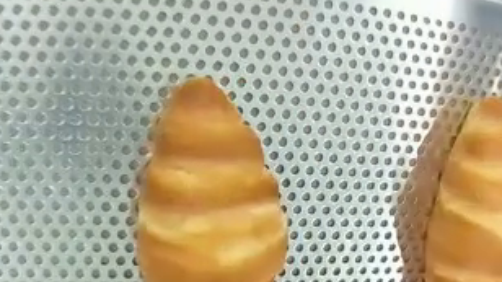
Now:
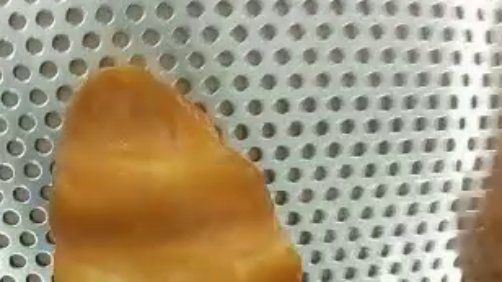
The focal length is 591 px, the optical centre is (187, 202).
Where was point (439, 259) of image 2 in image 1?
[382, 210]
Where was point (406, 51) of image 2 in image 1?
[370, 76]
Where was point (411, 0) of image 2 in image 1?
[376, 46]
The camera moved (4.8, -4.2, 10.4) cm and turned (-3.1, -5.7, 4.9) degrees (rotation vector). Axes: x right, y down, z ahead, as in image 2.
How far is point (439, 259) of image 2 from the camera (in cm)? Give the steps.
In image 1: (382, 210)
Lens distortion: too large to triangulate
Estimated depth ~ 19.1 cm
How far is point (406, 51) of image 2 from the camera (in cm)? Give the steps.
In image 1: (370, 76)
Lens distortion: too large to triangulate
Estimated depth ~ 16.5 cm
